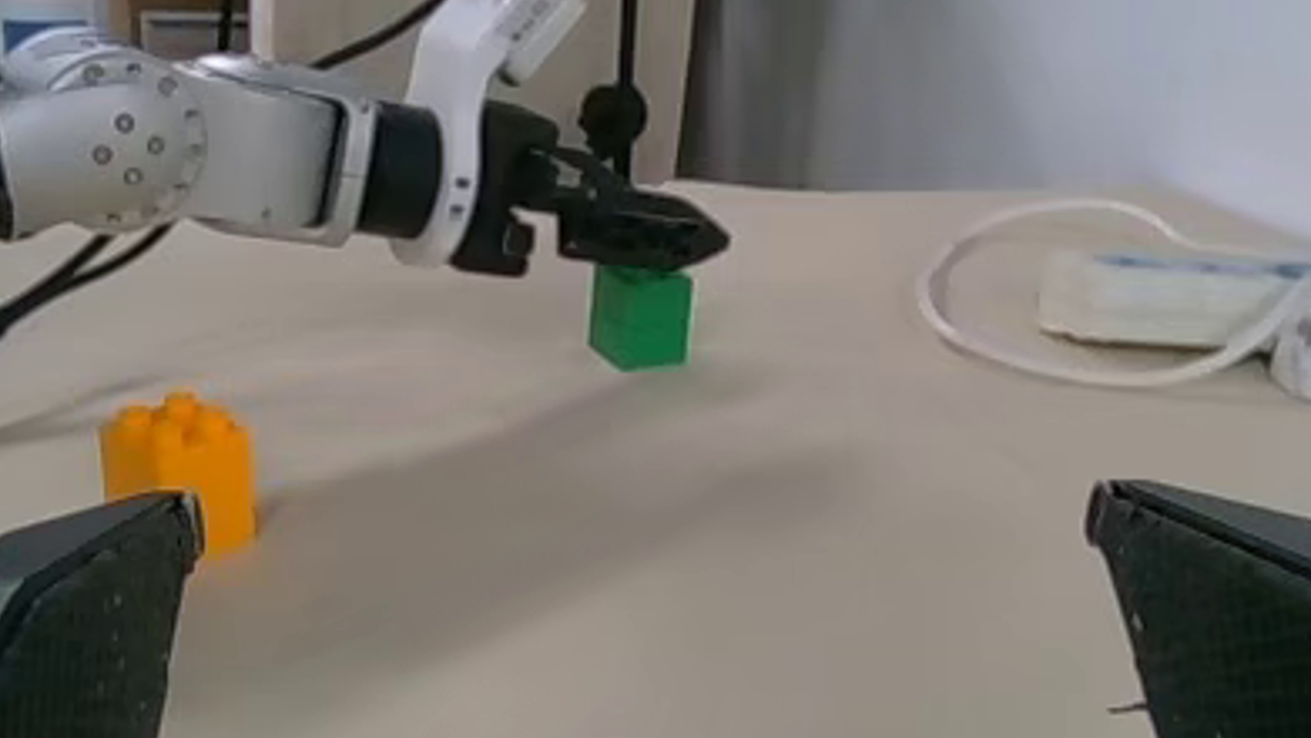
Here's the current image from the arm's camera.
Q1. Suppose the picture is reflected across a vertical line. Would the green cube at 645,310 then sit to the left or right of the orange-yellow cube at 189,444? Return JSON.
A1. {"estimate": "left"}

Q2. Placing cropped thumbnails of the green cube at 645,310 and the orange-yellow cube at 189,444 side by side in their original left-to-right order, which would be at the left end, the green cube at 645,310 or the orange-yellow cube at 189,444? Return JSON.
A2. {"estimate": "the orange-yellow cube"}

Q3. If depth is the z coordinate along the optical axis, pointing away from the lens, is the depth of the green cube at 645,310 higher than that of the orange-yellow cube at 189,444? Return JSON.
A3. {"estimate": "yes"}

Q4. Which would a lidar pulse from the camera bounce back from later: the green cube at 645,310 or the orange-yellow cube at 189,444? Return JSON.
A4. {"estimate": "the green cube"}

